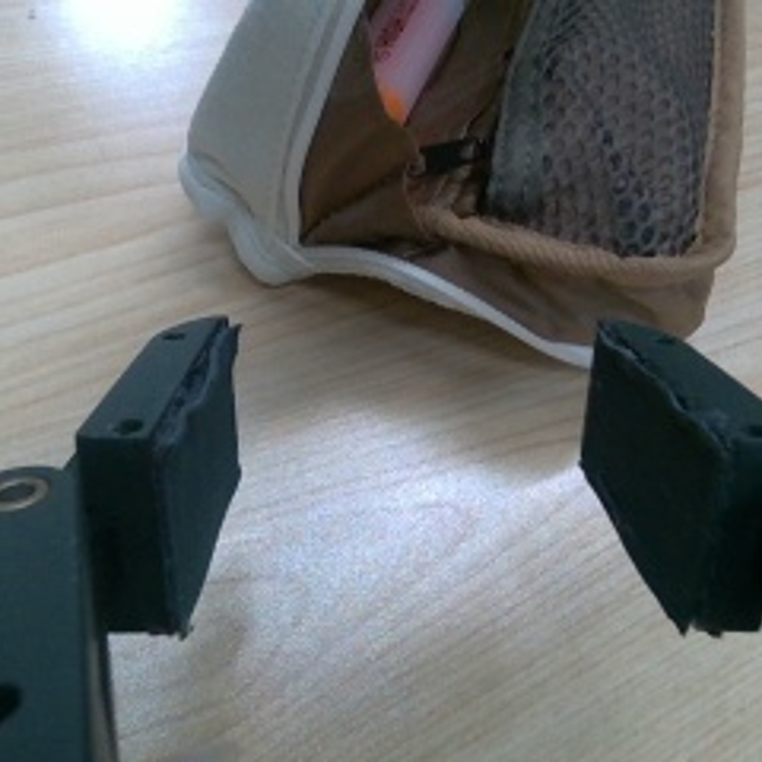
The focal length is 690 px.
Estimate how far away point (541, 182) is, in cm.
13.7
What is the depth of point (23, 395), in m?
0.145
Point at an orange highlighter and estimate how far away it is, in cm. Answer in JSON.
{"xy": [411, 55], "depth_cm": 14.0}
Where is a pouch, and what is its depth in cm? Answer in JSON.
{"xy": [534, 204], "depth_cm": 13.6}
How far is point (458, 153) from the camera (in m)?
0.142
